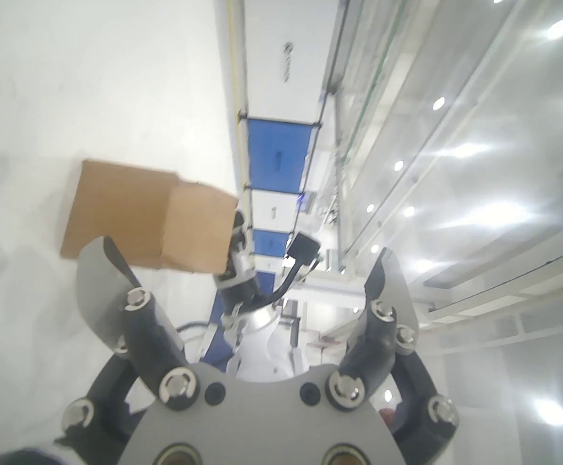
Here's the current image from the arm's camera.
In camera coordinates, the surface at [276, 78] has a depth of 279 centimetres.
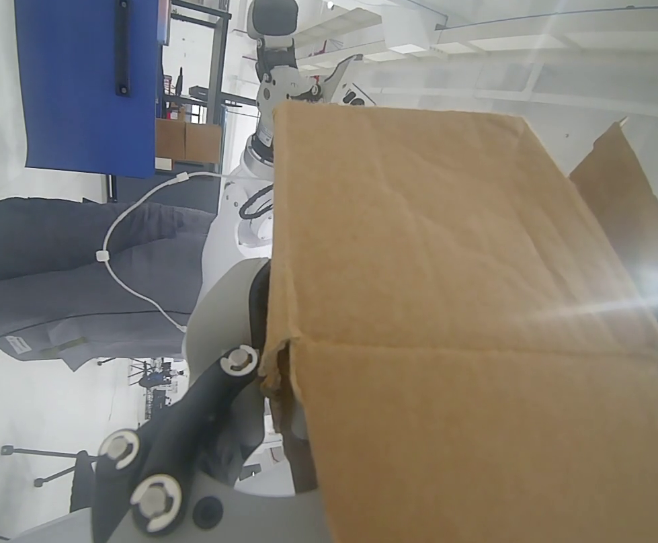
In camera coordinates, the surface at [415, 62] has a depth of 724 centimetres.
